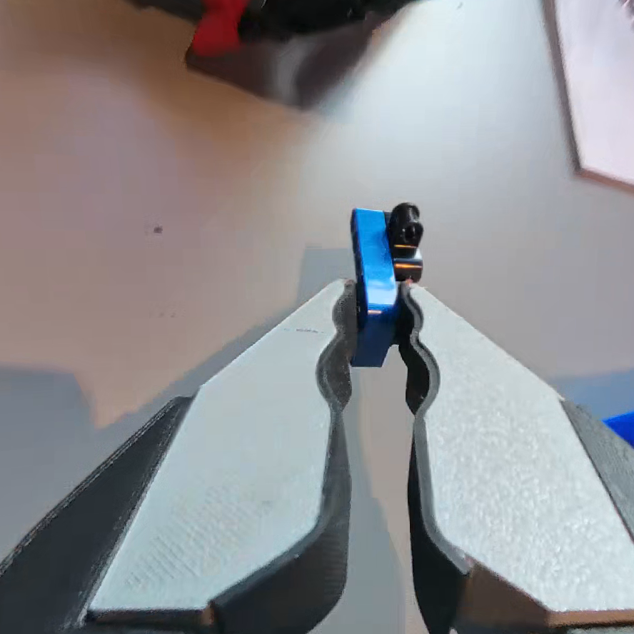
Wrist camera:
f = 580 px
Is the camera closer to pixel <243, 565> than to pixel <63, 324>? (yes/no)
yes

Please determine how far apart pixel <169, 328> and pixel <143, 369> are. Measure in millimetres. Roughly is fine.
13 mm

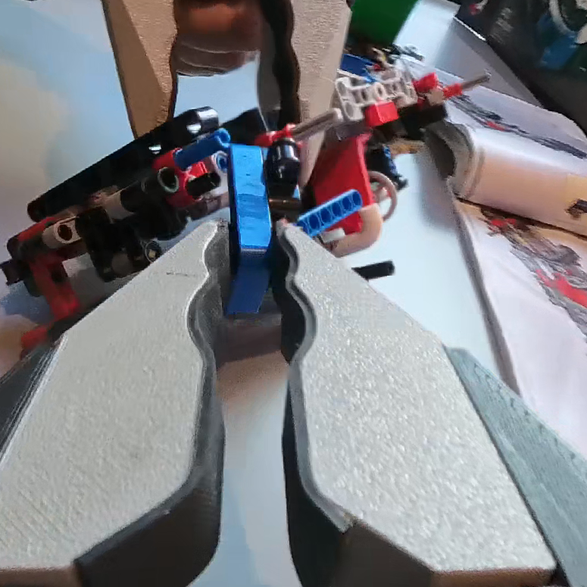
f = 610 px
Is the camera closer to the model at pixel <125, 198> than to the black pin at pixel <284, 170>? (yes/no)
no

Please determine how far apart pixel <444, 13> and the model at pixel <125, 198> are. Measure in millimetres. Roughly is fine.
813 mm

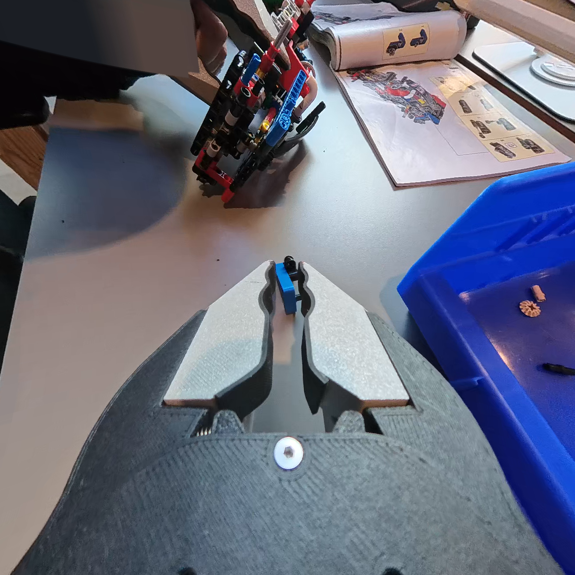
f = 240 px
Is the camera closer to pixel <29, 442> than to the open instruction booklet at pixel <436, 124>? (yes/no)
yes

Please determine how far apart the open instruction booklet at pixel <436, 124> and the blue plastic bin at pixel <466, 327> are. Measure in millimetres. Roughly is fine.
291 mm

